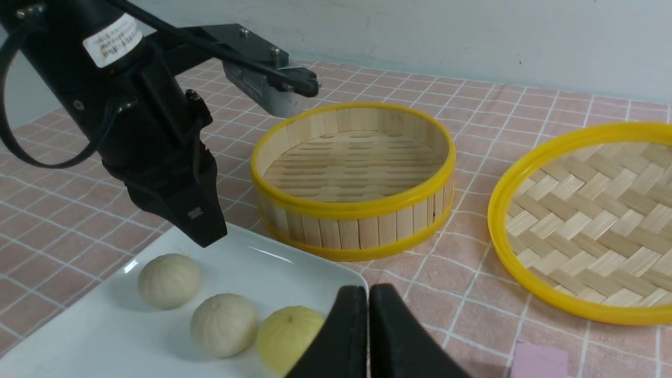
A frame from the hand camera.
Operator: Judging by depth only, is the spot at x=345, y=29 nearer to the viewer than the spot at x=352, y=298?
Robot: no
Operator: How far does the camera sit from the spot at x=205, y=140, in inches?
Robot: 27.2 inches
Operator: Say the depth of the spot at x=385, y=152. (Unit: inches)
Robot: 22.4 inches
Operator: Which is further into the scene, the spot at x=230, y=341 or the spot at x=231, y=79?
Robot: the spot at x=230, y=341
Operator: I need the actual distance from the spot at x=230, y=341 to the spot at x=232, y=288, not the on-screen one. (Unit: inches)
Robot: 3.3 inches
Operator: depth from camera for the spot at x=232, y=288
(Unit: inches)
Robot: 17.3 inches
